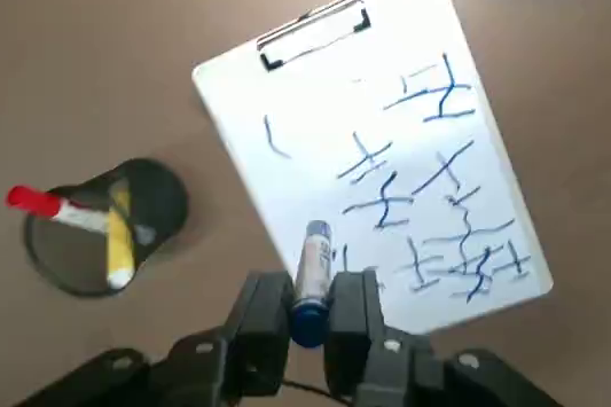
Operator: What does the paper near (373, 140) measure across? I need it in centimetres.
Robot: 22.4 centimetres
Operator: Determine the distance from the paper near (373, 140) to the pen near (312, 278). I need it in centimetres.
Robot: 24.3 centimetres
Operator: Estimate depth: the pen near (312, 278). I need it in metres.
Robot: 0.146 metres
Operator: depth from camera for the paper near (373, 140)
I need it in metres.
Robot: 0.380 metres
